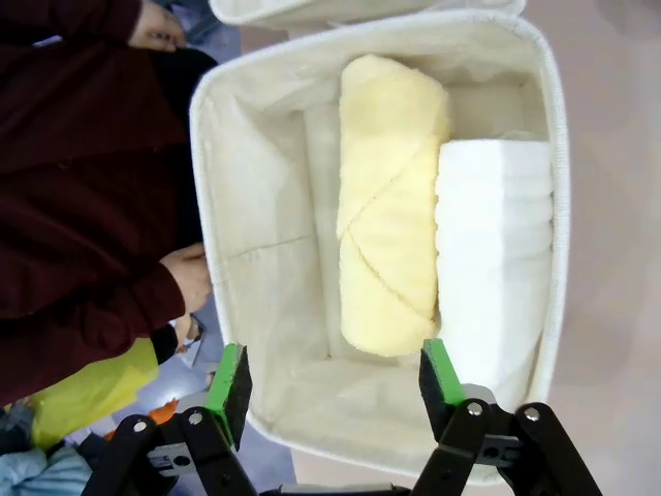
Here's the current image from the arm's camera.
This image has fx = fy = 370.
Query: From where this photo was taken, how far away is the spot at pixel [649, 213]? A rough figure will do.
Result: 224 mm
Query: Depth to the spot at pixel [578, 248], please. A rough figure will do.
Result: 261 mm
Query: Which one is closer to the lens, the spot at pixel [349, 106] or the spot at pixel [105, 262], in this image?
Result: the spot at pixel [349, 106]
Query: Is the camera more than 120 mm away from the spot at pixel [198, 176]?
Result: yes
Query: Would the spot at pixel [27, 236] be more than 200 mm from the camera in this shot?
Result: yes
